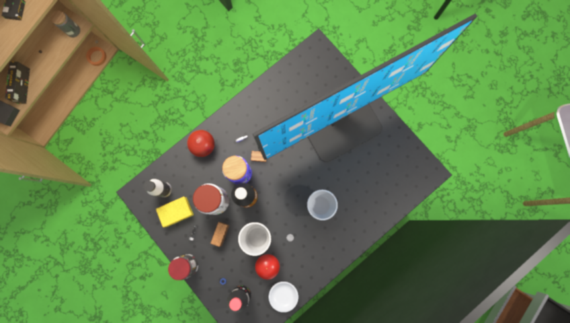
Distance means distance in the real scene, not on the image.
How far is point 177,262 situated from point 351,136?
2.068 feet

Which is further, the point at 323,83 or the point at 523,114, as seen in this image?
the point at 523,114

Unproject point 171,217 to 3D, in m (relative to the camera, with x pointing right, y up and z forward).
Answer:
(-0.335, -0.164, 1.209)

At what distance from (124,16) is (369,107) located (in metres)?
1.719

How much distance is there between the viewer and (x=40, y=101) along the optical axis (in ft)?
7.387

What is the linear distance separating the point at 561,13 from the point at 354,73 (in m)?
1.758

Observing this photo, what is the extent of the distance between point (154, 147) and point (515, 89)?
2.003 metres

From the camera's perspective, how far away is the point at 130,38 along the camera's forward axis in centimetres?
173.8

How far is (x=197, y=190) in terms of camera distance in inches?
44.09

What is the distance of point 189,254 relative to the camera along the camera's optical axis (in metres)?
1.220

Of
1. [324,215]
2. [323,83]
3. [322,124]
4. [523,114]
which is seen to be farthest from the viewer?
[523,114]

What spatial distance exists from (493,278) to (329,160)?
1.767 ft

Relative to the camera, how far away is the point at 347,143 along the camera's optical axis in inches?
49.62

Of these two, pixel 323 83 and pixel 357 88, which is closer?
pixel 357 88

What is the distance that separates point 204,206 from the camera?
3.653 ft

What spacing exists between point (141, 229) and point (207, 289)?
1.088 metres

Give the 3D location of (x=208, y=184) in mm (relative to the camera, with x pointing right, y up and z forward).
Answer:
(-210, -64, 1123)

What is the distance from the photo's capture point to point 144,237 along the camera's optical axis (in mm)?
2158

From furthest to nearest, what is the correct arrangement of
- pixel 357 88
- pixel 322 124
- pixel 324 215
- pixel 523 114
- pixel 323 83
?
pixel 523 114, pixel 323 83, pixel 324 215, pixel 322 124, pixel 357 88

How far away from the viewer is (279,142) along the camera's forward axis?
100.8 centimetres

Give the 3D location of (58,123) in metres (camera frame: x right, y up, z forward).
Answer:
(-1.241, 0.208, 2.235)

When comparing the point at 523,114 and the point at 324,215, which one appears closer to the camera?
the point at 324,215

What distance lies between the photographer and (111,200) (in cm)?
218.8
